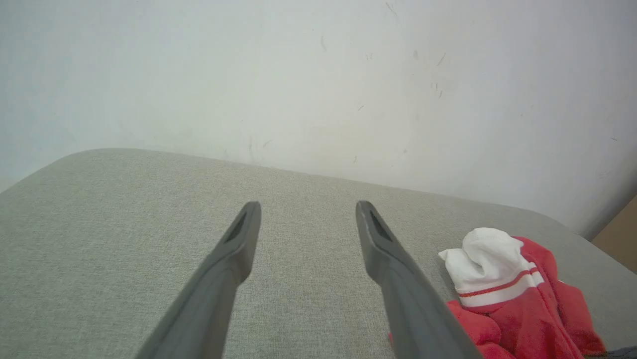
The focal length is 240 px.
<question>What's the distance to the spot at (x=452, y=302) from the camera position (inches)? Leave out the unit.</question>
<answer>9.4</answer>
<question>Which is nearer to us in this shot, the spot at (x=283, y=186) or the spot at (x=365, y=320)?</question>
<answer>spot at (x=365, y=320)</answer>
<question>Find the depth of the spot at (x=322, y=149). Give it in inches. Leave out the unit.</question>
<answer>24.0</answer>
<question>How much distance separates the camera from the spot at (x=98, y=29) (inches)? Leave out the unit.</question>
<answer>17.0</answer>
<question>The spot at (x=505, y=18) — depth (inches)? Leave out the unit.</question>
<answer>19.9</answer>
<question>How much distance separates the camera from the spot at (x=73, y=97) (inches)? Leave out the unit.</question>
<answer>18.9</answer>
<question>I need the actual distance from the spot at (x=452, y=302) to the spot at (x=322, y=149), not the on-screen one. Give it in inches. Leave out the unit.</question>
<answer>17.0</answer>
